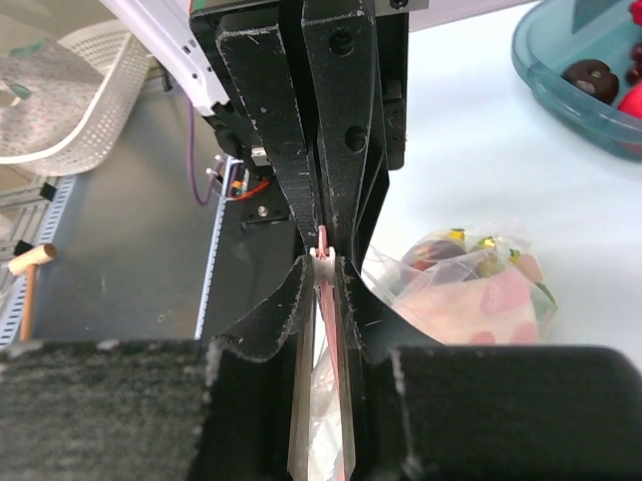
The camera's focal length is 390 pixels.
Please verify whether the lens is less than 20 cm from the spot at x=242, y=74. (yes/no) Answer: yes
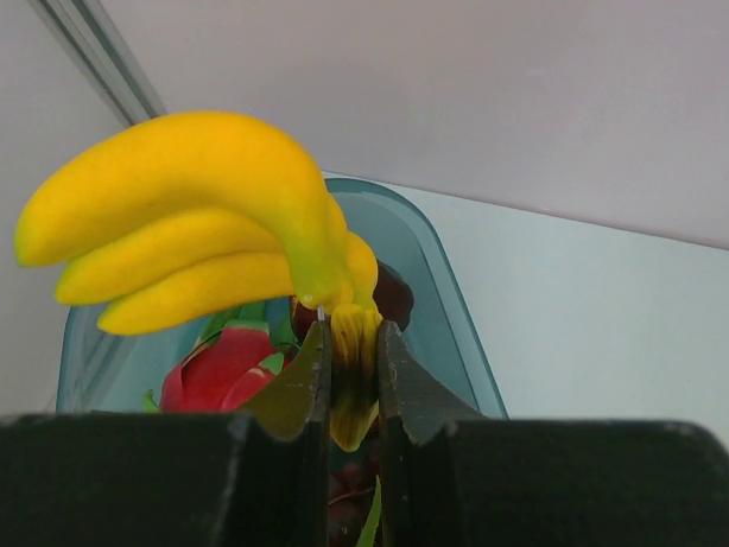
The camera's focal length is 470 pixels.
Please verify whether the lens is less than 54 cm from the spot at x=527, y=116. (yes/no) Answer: yes
